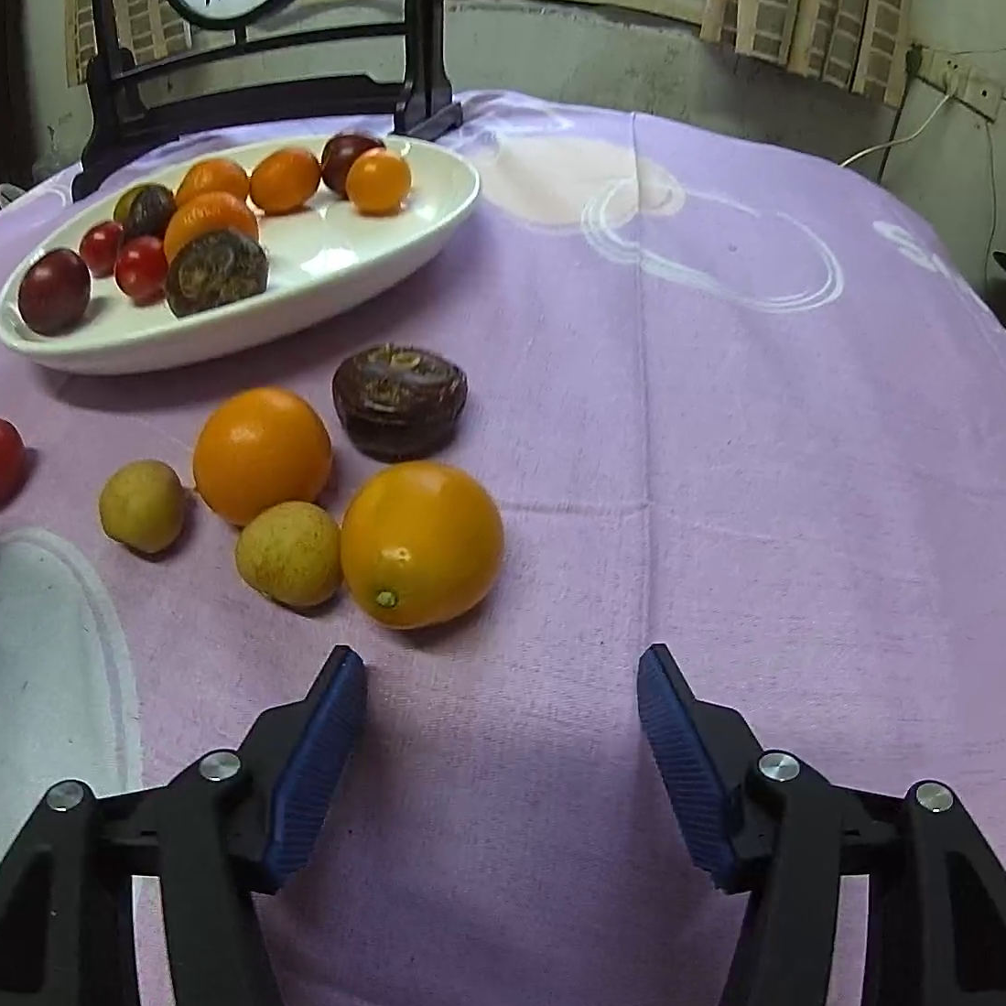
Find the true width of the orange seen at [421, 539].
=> 3.5 cm
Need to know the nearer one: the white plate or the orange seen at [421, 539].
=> the orange
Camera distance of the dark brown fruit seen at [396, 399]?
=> 15.7 cm
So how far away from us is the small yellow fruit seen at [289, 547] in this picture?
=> 12.3 cm
